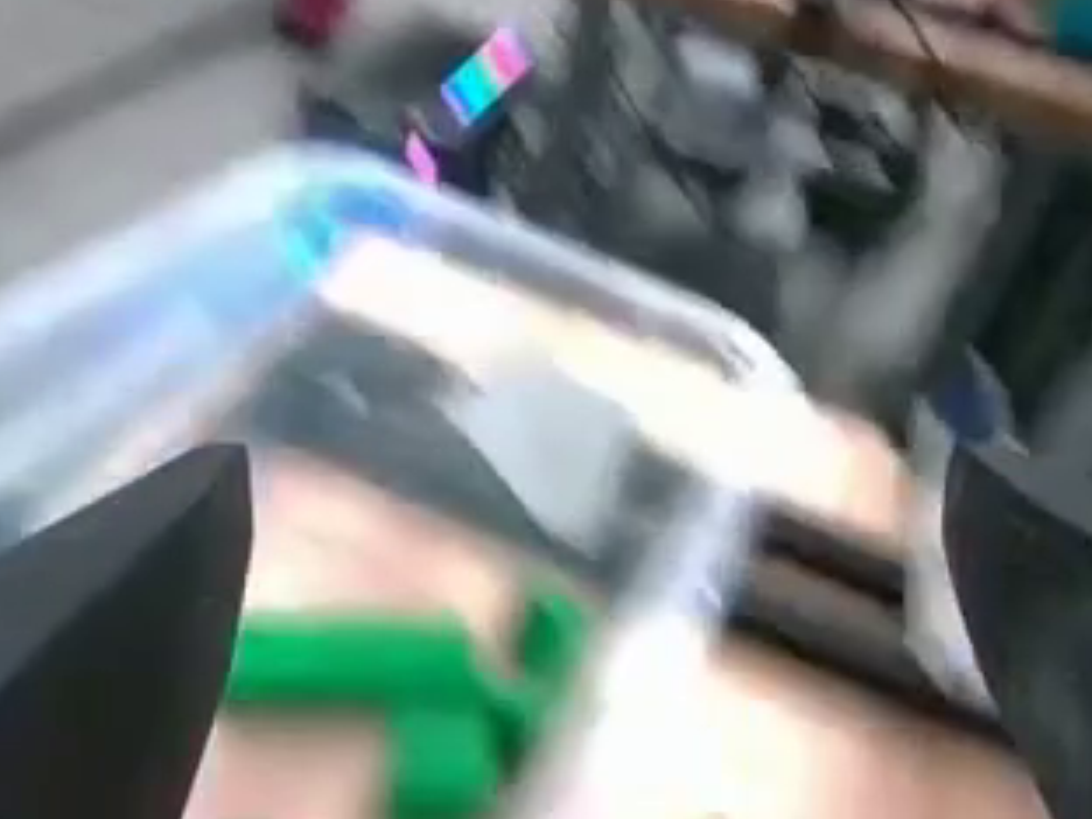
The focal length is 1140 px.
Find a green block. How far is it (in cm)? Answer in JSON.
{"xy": [313, 659], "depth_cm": 36.9}
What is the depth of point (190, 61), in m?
2.871
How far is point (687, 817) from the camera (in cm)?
37.5
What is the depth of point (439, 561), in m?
0.445
